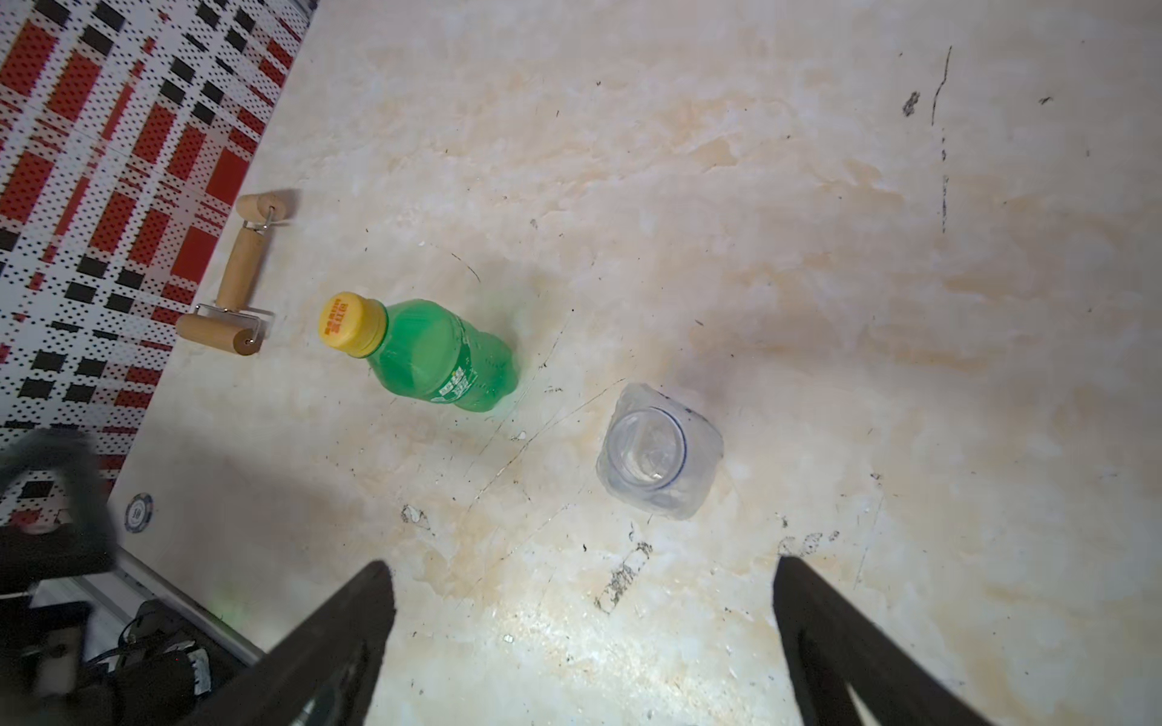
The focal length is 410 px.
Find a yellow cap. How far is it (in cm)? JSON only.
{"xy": [353, 321], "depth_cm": 21.5}
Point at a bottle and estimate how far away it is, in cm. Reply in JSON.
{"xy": [433, 359], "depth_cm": 25.7}
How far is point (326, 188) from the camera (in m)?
0.488
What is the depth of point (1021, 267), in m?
0.267
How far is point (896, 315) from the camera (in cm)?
28.2
